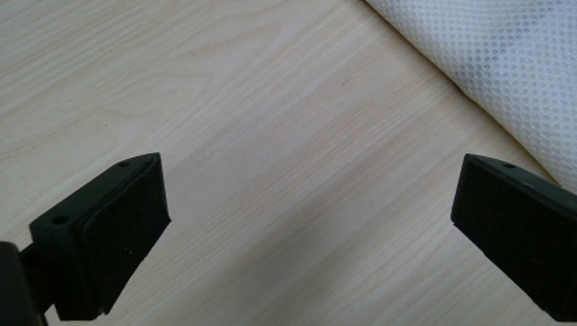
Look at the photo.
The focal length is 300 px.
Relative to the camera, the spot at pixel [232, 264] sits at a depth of 16cm.
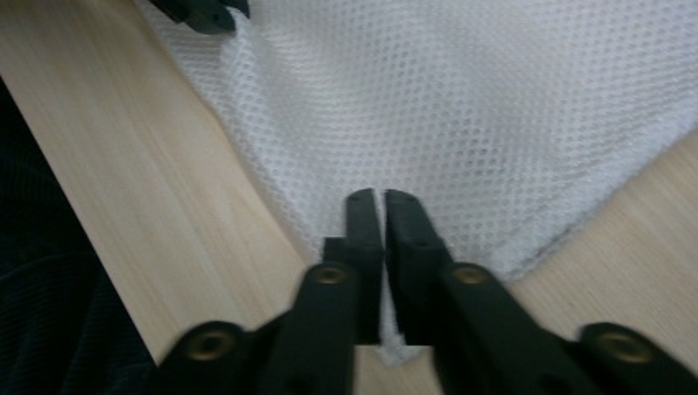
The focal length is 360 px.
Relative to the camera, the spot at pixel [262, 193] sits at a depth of 16cm.
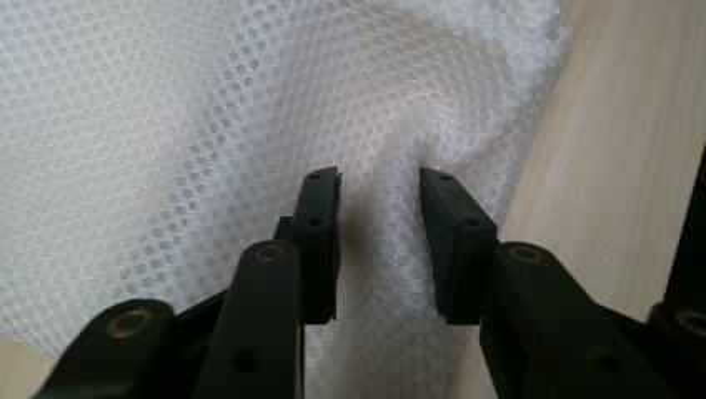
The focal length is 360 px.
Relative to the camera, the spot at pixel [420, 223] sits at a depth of 10cm.
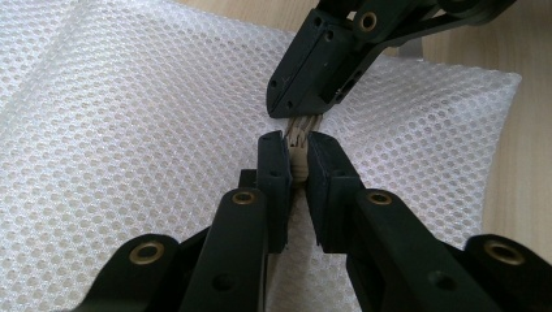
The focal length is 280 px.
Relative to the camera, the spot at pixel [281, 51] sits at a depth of 14cm.
